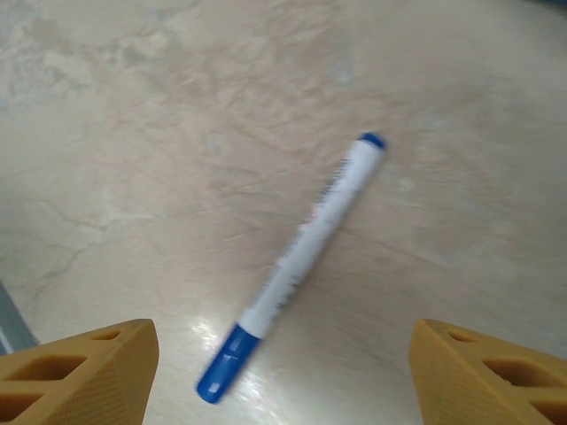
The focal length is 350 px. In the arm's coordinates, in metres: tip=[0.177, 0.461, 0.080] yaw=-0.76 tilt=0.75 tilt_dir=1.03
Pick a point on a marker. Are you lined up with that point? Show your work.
Marker: at (297, 266)
Going straight down, the gripper lands at: (313, 323)
Error right in the image ≈ -0.005 m
Error up in the image ≈ 0.024 m
Image right, in the arm's axes = (cos(yaw), sin(yaw)) = (cos(-0.76), sin(-0.76)) = (0.725, -0.689)
Image up, in the arm's axes = (-sin(yaw), cos(yaw)) = (0.689, 0.725)
Move = error right × image right + error up × image up = -0.005 × (0.725, -0.689) + 0.024 × (0.689, 0.725) = (0.013, 0.021) m
Goal = tip + move = (0.177, 0.461) + (0.013, 0.021) = (0.190, 0.482) m
Distance to move = √(0.013² + 0.021²) = 0.025 m
Lined up (within 0.02 m)? 0.025 ≥ 0.02, so no
